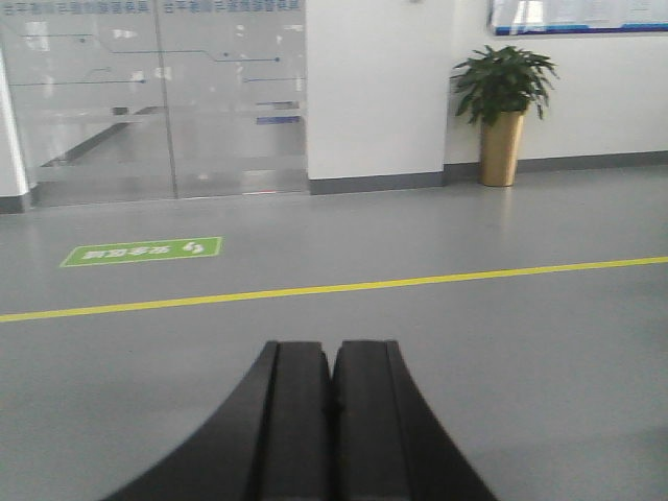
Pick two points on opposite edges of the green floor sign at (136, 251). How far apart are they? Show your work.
True span ≈ 71.9 cm
Edges: (67, 256), (220, 246)
Span in pixels = √((220 − 67)² + (256 − 246)²) = 153 px
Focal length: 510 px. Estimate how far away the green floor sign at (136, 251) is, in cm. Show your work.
Depth = focal length × true span / span in pixels = 510 × 71.9 / 153 = 239.7 cm
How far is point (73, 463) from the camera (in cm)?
127.7
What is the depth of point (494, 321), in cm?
187.0
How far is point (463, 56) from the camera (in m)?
3.384
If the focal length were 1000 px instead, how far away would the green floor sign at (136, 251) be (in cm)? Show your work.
Depth = focal length × true span / span in pixels = 1000 × 71.9 / 153 = 469.9 cm
